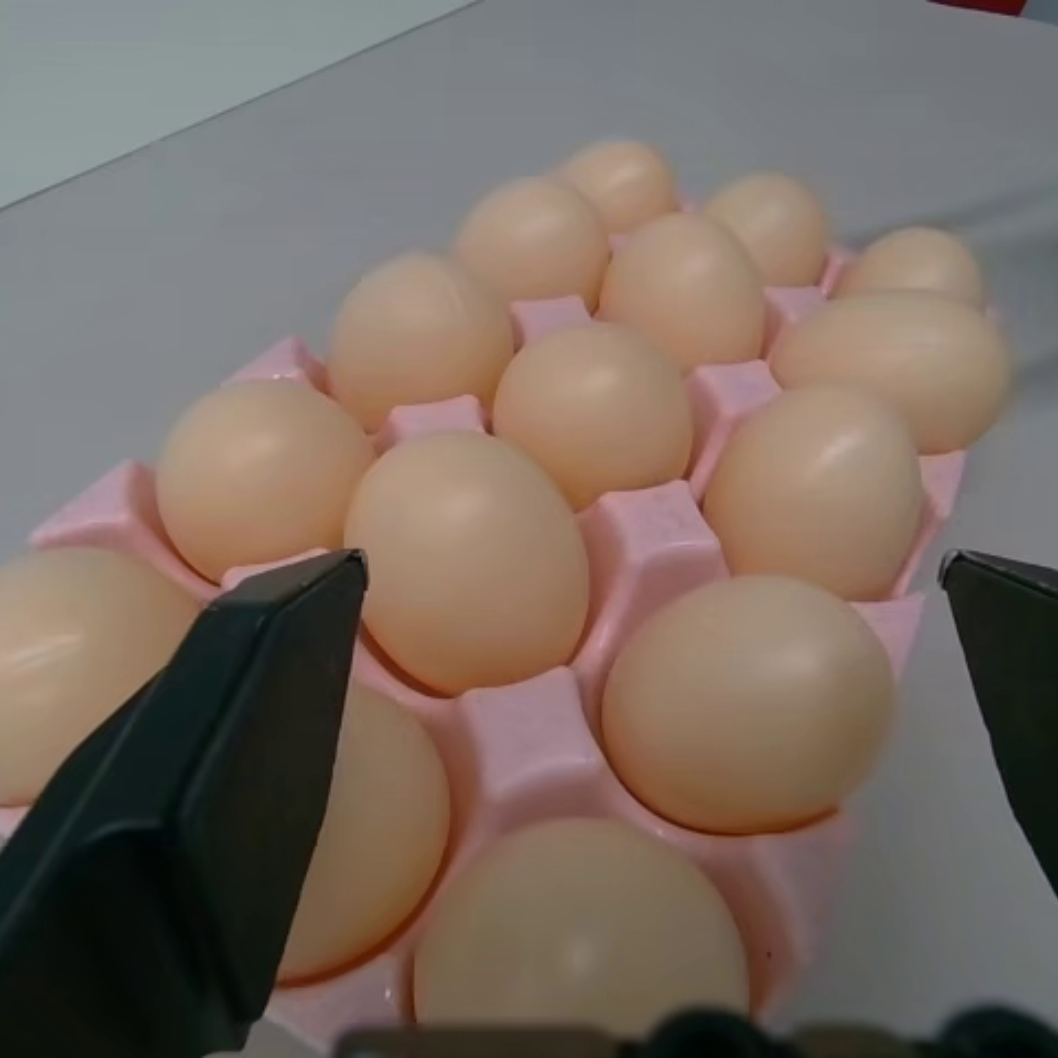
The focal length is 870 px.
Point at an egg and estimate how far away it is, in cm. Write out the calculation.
Pixel: (580, 924)
Edge pixels: (430, 916), (740, 937)
Span in the image = √((740 - 430)² + (937 - 916)²) = 311 px
True span ≈ 3.7 cm
Depth = focal length × true span / span in the image = 870 × 3.7 / 311 = 10.4 cm
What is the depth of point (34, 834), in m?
0.06
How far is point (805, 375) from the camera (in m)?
0.17
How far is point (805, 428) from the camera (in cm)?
14.9
